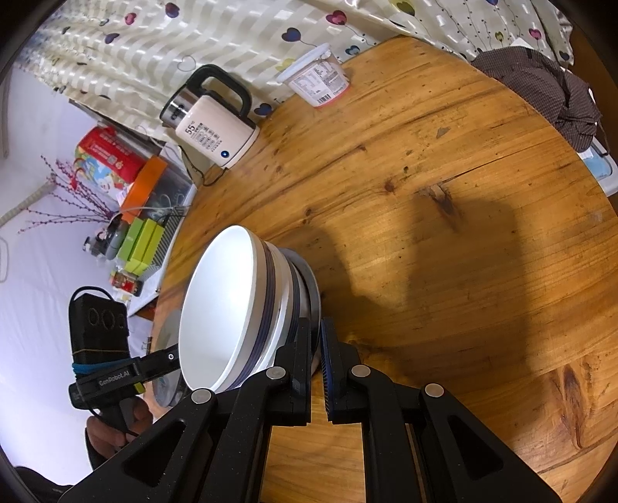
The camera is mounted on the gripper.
The range from the camera to pixel x=164, y=246 is 66.1 cm.
In the real scene, pixel x=335, y=255 and pixel x=292, y=440 are separated by 15.4 cm, point to point.
The camera sees pixel x=250, y=211 at a depth of 34.1 cm.
